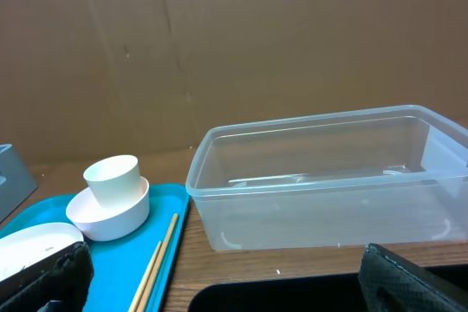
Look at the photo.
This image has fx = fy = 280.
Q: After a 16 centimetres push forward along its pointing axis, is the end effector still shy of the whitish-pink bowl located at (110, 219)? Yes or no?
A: yes
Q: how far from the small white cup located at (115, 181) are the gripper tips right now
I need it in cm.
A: 31.5 centimetres
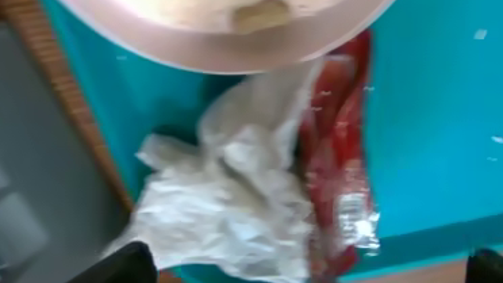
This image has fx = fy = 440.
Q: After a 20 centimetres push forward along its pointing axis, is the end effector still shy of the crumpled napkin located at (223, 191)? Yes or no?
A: no
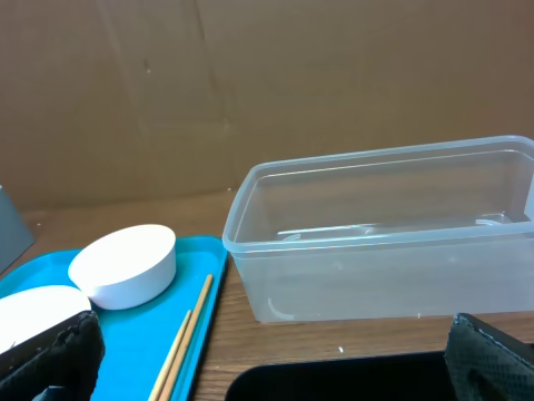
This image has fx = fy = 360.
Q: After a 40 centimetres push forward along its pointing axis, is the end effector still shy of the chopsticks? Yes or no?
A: no
